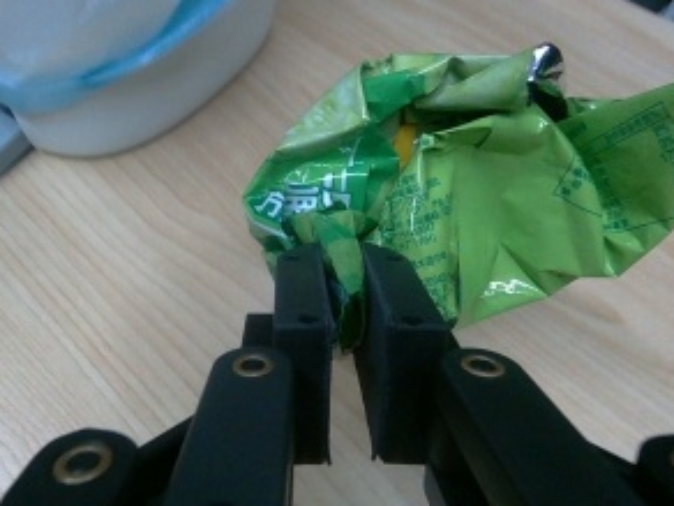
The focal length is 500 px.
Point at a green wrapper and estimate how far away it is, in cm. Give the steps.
Location: (520, 185)
Endpoints: (462, 56), (529, 301)
Apparent size = √((529 - 462)² + (301 - 56)²) = 254 px
Actual size ≈ 6.3 cm
Distance = focal length × actual size / apparent size = 500 × 6.3 / 254 = 12.4 cm
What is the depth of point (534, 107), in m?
0.12
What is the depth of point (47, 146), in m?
0.23
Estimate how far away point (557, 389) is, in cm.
19.3
